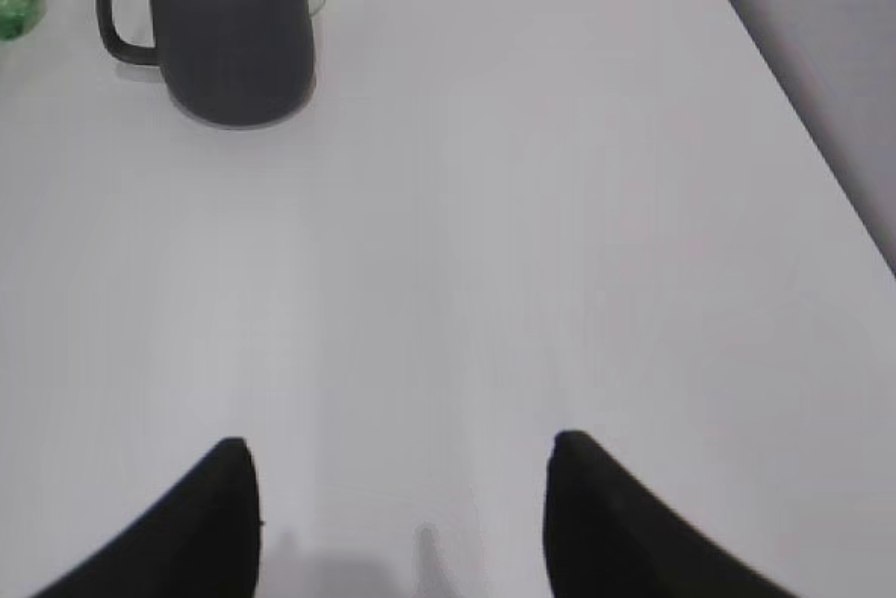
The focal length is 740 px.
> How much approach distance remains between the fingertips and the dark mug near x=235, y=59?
31.2 cm
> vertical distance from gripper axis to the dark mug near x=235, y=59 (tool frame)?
4.3 cm up
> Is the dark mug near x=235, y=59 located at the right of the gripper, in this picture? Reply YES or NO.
NO
